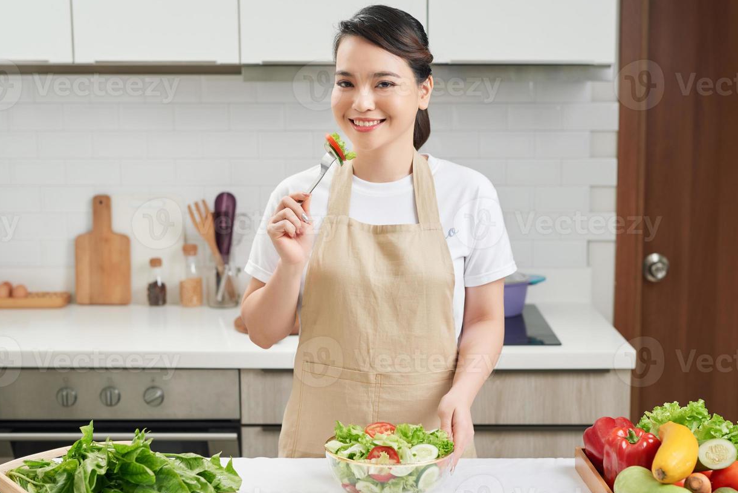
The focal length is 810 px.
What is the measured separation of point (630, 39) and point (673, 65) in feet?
0.59

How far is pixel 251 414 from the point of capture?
236 cm

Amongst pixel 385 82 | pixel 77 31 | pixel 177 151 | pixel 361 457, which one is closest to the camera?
pixel 361 457

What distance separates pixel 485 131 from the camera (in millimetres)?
2900

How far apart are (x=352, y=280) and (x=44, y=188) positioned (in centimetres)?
165

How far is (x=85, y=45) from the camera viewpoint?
8.13ft

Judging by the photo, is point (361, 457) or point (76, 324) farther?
point (76, 324)

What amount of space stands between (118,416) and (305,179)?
1.05 meters

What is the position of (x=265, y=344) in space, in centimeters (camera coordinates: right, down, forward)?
(-23, 21, 178)

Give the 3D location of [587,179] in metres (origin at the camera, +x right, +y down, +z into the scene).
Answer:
(0.78, -0.24, 2.91)

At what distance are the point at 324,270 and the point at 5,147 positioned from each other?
171 centimetres

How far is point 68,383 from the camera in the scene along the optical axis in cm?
235

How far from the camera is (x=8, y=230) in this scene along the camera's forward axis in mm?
2941

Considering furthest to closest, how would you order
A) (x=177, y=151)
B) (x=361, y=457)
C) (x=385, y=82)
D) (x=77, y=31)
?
(x=177, y=151) > (x=77, y=31) > (x=385, y=82) > (x=361, y=457)

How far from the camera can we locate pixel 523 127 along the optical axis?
2901 mm

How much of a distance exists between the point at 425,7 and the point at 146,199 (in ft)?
4.01

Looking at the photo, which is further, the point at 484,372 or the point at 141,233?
the point at 141,233

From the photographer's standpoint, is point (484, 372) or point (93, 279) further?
point (93, 279)

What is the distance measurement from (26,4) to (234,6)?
2.08 feet

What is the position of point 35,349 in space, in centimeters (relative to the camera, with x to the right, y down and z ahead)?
(-96, 30, 233)

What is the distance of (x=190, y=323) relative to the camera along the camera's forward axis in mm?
2662

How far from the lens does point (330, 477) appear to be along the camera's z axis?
1421mm

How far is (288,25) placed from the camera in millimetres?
2471
